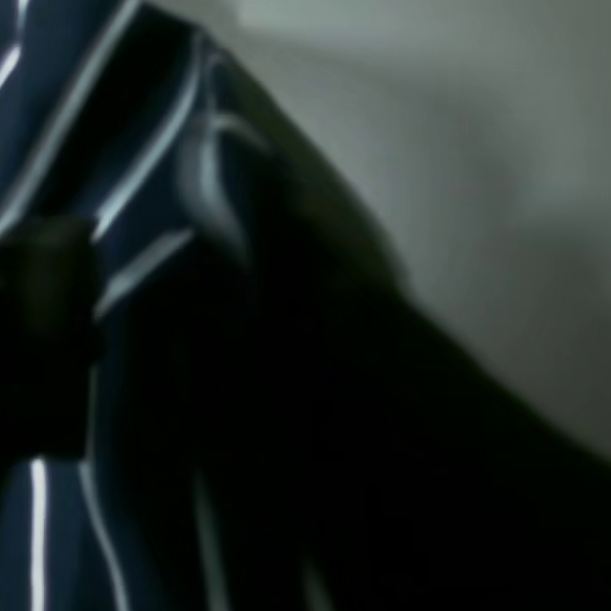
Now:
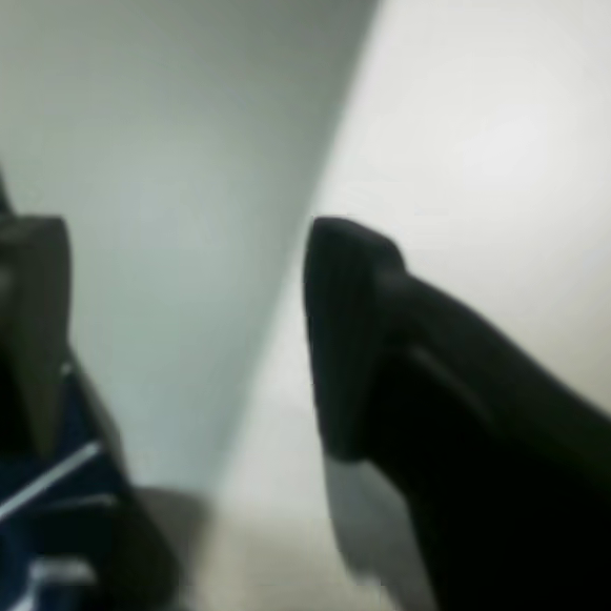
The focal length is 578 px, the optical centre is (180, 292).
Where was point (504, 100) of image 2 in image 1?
out of view
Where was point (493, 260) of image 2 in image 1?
out of view
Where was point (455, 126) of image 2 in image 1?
out of view
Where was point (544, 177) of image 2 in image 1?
out of view
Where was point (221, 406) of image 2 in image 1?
out of view
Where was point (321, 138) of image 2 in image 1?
out of view
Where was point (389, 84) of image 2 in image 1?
out of view
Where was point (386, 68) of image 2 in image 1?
out of view
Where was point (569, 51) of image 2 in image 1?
out of view
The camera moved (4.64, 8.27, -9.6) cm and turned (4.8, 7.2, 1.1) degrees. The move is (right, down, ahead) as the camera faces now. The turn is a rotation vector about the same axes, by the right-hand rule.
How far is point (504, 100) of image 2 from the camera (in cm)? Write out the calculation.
Match in image 1: out of view, so can't triangulate
Depth by eye ≈ 14.3 cm
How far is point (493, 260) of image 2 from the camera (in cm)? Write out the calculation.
Match in image 1: out of view, so can't triangulate
Depth by eye ≈ 13.3 cm
